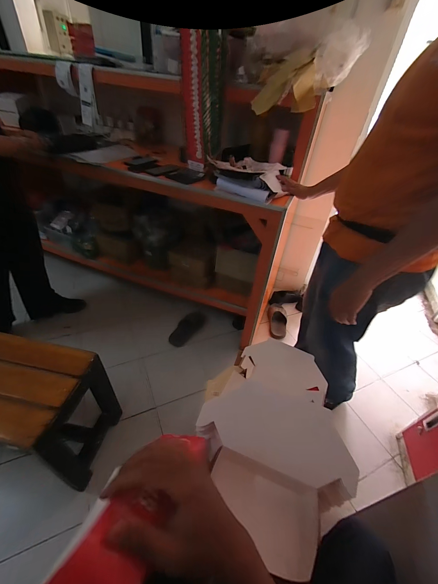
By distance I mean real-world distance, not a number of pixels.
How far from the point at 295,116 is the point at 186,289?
3.280 ft

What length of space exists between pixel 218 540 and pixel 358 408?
118.2cm

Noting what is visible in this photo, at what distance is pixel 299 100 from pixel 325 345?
847 millimetres

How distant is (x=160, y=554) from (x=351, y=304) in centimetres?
65.9

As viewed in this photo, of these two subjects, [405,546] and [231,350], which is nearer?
[405,546]

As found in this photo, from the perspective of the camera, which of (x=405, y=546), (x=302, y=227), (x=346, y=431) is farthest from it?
(x=302, y=227)

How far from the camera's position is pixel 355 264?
2.218ft

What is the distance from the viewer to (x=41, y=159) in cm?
101.8

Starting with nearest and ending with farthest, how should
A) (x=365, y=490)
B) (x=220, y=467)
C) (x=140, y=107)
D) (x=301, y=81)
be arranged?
(x=220, y=467)
(x=301, y=81)
(x=365, y=490)
(x=140, y=107)

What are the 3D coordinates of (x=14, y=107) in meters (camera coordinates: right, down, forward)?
(-1.119, -1.010, 1.376)

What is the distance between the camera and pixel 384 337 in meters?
1.564

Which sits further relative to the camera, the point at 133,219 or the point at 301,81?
the point at 133,219

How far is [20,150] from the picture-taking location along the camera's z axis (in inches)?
37.83

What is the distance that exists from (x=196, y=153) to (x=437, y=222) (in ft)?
2.717

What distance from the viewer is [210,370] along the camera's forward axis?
126.3cm

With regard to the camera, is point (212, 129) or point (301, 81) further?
point (212, 129)

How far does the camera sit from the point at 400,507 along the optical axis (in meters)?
0.579

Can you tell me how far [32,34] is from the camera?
1.384 m

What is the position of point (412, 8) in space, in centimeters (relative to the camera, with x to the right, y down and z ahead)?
(76.5, -112.2, 99.8)

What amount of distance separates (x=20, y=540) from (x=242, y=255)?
135.3 cm

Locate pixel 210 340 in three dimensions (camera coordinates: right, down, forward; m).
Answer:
(-0.047, 0.269, 1.404)

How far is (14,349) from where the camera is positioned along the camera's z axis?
0.792 meters

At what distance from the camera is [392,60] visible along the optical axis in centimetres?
106.6
